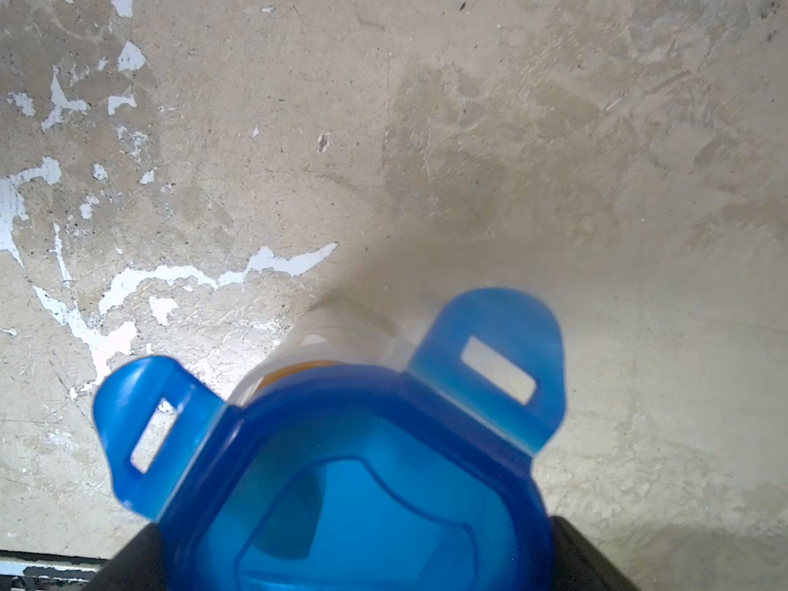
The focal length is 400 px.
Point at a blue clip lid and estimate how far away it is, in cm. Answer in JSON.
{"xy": [345, 504], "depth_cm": 8.5}
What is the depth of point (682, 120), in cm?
23.2
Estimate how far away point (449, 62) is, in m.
0.224
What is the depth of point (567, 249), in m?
0.239
